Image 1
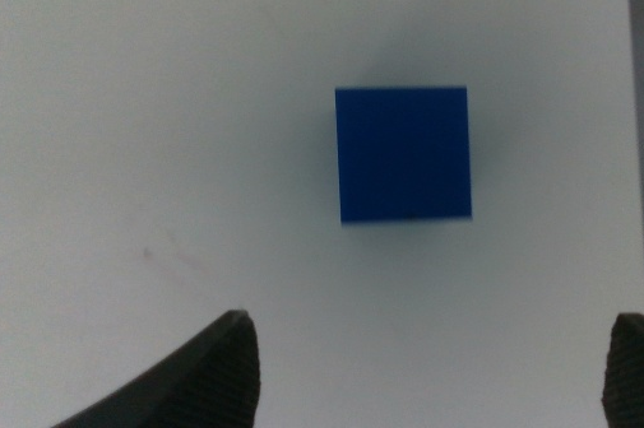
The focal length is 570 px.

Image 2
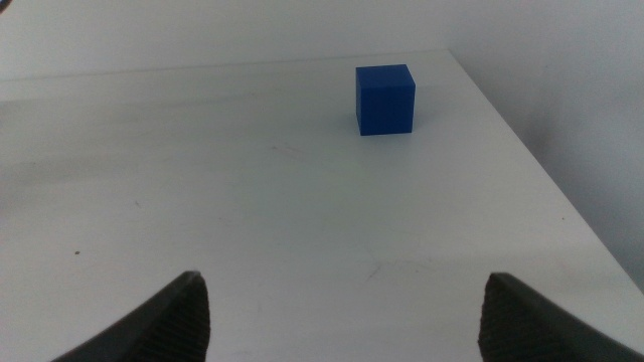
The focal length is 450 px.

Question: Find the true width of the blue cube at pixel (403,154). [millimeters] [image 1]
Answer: about 51 millimeters

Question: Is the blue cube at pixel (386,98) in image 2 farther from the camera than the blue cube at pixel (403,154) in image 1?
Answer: yes

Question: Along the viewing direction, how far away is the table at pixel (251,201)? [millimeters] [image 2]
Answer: about 374 millimeters

